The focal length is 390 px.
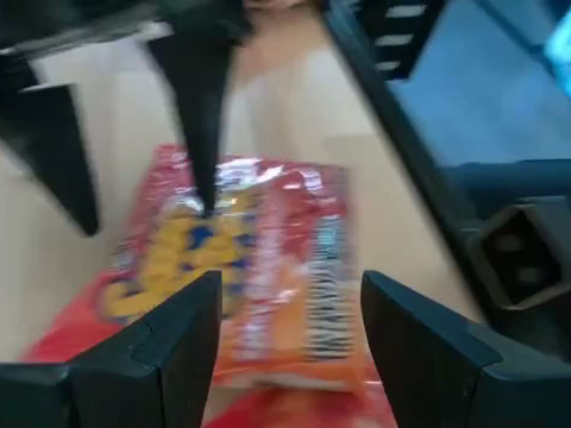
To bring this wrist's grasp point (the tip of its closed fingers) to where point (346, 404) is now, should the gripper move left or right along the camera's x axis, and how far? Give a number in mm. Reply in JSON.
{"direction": "right", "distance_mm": 20}

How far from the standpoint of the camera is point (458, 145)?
157.3 cm

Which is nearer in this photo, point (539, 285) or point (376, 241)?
point (539, 285)

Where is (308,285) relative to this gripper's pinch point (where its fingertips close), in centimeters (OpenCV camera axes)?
(0.8, 0.8, 4.3)

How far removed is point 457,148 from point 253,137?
1.487 meters

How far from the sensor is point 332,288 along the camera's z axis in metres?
0.151

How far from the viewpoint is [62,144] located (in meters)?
0.168

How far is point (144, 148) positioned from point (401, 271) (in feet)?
0.578

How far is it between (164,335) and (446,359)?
0.049 metres

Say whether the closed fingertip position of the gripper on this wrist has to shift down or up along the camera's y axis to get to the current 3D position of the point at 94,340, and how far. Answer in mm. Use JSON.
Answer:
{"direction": "down", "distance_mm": 26}

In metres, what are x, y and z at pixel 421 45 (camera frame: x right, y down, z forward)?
(0.204, -0.254, 0.599)

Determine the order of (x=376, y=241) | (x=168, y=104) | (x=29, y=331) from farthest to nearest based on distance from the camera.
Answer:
(x=168, y=104) → (x=376, y=241) → (x=29, y=331)

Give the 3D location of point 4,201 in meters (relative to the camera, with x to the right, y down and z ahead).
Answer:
(-0.161, -0.007, 0.207)

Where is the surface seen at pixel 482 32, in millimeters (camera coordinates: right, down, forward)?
(1054, -977, 2158)

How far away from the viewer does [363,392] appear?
0.135m

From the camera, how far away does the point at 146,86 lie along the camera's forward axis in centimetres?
28.0

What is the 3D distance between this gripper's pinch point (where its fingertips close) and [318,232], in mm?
67

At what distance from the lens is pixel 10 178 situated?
0.216 meters

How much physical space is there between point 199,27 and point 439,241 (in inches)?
7.24

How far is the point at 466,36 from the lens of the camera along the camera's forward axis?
210.9 centimetres

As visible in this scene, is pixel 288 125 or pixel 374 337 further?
pixel 288 125

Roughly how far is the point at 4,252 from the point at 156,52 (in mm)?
144

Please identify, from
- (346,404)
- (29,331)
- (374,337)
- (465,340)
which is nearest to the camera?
(465,340)

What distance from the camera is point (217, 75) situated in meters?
0.154

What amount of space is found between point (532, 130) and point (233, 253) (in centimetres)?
190.7

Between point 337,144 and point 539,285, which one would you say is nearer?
point 539,285

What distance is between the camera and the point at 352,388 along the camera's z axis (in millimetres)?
133
